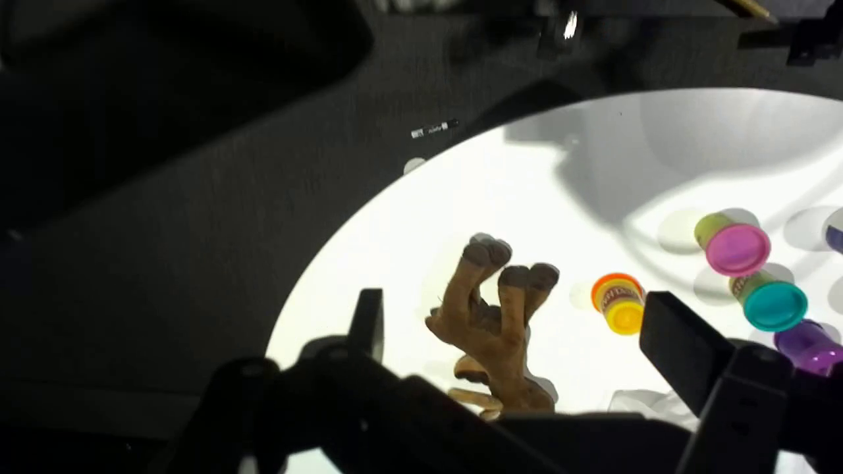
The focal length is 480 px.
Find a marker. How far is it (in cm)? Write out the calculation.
Pixel: (435, 128)
Edge pixels: (410, 135), (458, 122)
Apparent size = sqrt((458 - 410)^2 + (135 - 122)^2) = 50 px
Physical size: about 13.0 cm
Depth = focal length * physical size / apparent size = 480 * 13.0 / 50 = 124.8 cm
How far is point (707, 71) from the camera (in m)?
1.08
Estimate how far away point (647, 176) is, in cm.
47.0
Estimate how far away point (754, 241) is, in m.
0.43
